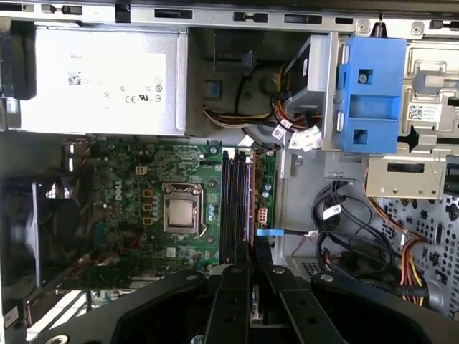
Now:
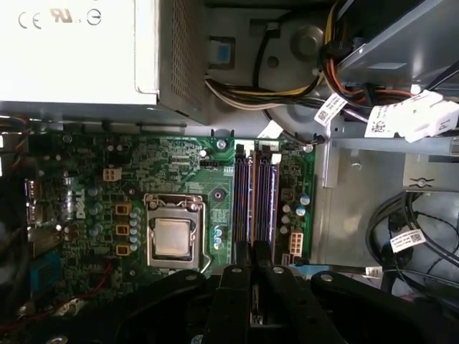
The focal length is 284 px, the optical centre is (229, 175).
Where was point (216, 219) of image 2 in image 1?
[210, 200]
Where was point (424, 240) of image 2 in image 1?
[341, 211]
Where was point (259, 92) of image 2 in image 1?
[238, 116]
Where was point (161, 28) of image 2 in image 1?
[187, 103]
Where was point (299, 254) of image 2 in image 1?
[265, 223]
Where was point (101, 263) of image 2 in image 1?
[132, 230]
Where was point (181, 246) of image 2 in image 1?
[186, 218]
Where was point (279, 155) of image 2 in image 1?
[250, 158]
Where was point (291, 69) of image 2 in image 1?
[259, 101]
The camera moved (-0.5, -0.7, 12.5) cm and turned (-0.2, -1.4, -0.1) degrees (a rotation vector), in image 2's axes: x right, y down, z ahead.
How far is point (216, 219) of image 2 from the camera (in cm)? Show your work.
In image 1: (210, 200)
Lens distortion: small
Without the rotation = (210, 200) rotated by (0.2, 1.4, 0.1) degrees = (217, 199)
Shift in y = 199 - 219 = -20 px
Pixels from centre = 199 - 175 = 24 px
Depth = (focal length * move down - pixels from centre * move ahead) / shift = (284 * (-0.7) - 24 * 12.5) / (-20) = (-198.8 - 300) / (-20) = -498.8 / (-20) = 24.9 cm
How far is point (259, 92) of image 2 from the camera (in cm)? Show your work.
In image 1: (238, 116)
Lens distortion: small
Without the rotation = (238, 116) rotated by (0.2, 1.4, 0.1) degrees = (245, 115)
Shift in y = 115 - 92 = 23 px
Pixels from centre = 115 - 175 = -60 px
Depth = (focal length * move down - pixels from centre * move ahead) / shift = (284 * (-0.7) - (-60) * 12.5) / 23 = (-198.8 - (-750)) / 23 = 551.2 / 23 = 24.0 cm
